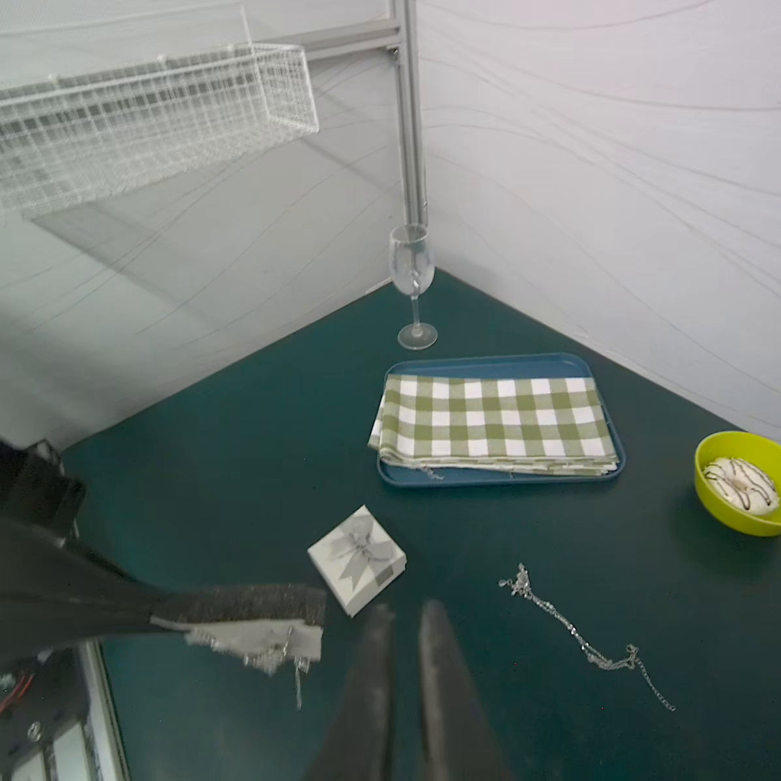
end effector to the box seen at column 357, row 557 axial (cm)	26.5
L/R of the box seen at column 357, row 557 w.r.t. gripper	left
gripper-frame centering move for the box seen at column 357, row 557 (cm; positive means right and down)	(-4.4, 26.4)
